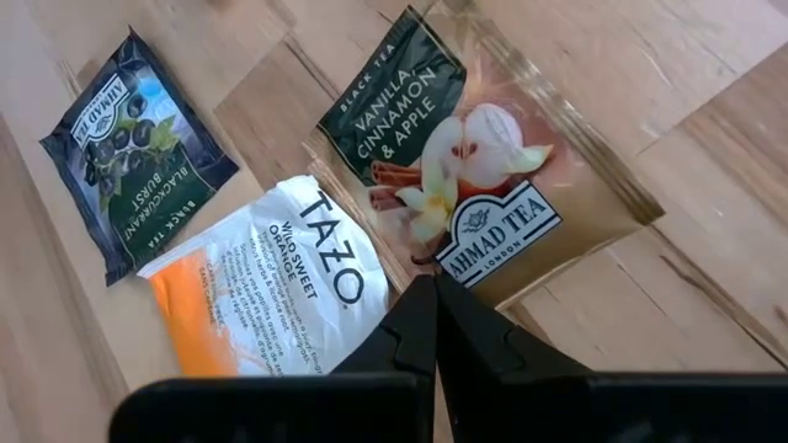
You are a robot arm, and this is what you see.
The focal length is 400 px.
In the real world, how long is the green label at (400,97) in cm? No need to be exact.
=> 4 cm
In the real world, how long is the brand label at (499,225) in cm? No need to be exact.
=> 3 cm
Can I get the width of the brand label at (499,225) in cm? No need to be exact.
=> 2 cm
Estimate the distance that separates the brand label at (499,225) and the green label at (400,97). Answer in cm. No need to be exact.
=> 5 cm
What's the camera's distance to the green label at (400,97) in cm? No need to be exact.
=> 12 cm
